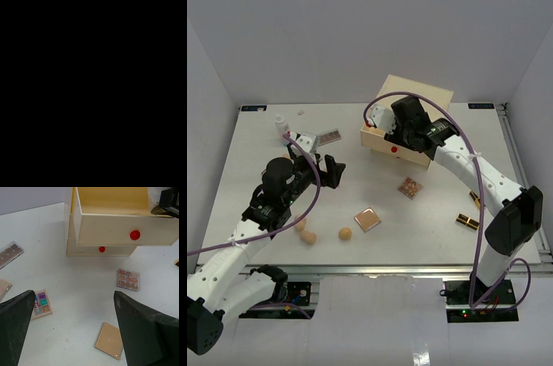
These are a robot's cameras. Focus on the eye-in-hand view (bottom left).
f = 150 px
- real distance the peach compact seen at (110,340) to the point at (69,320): 11.4 cm.
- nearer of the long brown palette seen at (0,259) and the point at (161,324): The point at (161,324).
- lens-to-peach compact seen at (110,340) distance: 36.9 cm.
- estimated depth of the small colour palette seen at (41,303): 38.2 cm.
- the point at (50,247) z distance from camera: 48.4 cm.
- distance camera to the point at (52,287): 41.5 cm.
